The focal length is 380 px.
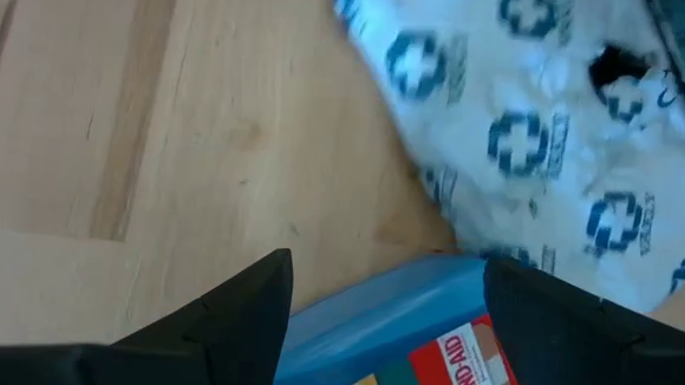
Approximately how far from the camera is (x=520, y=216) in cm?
13.3

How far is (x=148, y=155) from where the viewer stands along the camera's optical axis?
0.129 m

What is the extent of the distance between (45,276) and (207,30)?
0.097 m

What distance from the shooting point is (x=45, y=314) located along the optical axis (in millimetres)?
116

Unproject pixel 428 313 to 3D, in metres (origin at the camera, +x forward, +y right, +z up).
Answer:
(0.109, 0.025, -0.035)

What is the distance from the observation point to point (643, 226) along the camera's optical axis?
141 millimetres

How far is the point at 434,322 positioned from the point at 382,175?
0.066 m

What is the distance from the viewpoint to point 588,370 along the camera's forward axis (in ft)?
0.208

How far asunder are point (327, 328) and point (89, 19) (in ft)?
0.411

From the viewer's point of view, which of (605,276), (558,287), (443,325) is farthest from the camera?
(605,276)

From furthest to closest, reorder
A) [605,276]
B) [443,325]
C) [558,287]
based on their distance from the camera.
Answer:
[605,276] → [443,325] → [558,287]

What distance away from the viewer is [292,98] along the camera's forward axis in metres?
0.148

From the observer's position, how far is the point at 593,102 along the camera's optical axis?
141 millimetres

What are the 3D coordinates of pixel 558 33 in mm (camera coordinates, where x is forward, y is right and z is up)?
(141, 81, 60)

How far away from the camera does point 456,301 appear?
0.113m

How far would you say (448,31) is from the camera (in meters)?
0.136

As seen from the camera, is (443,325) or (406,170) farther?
(406,170)

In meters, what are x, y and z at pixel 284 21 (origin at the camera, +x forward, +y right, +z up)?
(0.150, -0.023, 0.066)

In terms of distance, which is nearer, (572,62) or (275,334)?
(275,334)

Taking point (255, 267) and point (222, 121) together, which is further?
point (222, 121)

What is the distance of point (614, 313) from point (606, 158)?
0.095 meters

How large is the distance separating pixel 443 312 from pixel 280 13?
0.124 meters

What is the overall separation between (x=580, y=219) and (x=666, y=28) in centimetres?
9.8
